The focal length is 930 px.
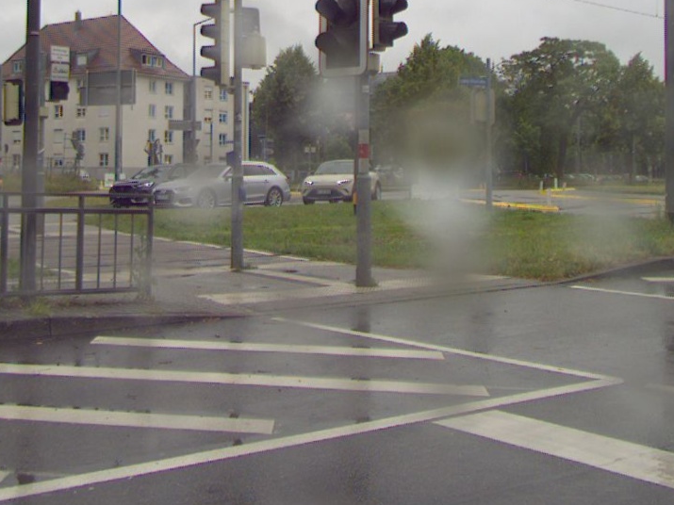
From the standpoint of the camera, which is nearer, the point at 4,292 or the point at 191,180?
the point at 4,292

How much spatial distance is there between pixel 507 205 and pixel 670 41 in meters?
8.19

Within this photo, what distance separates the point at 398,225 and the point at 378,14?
28.1ft

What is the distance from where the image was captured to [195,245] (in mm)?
14009

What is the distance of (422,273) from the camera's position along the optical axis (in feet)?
35.0

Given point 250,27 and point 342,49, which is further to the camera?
point 250,27

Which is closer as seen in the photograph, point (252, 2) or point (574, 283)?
point (574, 283)

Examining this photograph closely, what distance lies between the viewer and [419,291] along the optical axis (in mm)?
9620

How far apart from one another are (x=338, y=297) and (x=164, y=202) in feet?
45.6

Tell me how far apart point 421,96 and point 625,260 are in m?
63.7

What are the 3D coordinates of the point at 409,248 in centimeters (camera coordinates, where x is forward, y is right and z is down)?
(1329, 98, -8)

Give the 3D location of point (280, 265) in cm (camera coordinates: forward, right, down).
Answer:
(1159, -73, 15)

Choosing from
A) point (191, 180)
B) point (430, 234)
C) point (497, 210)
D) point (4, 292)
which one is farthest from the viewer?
point (191, 180)

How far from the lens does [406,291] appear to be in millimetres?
9768

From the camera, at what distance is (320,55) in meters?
10.0

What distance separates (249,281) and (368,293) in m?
1.42

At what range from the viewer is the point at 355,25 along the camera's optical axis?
970 cm

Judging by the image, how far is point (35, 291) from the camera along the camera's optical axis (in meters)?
7.60

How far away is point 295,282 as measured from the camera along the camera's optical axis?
997cm

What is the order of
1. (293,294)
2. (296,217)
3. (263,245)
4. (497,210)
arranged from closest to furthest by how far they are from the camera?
(293,294) → (263,245) → (296,217) → (497,210)

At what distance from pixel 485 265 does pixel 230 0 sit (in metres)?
4.55

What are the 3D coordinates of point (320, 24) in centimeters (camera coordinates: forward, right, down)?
(980, -18, -233)

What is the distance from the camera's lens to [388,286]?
993 cm
